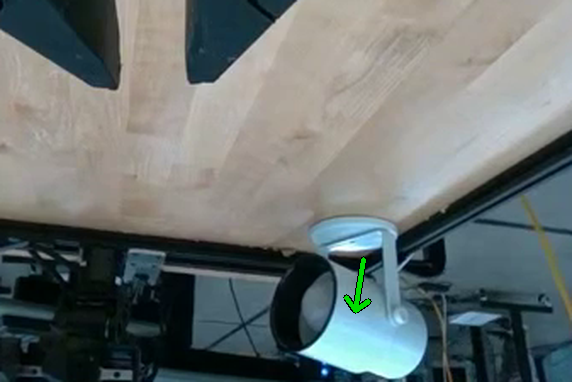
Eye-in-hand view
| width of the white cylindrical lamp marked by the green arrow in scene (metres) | 0.139 |
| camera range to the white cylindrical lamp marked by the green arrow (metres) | 0.571 |
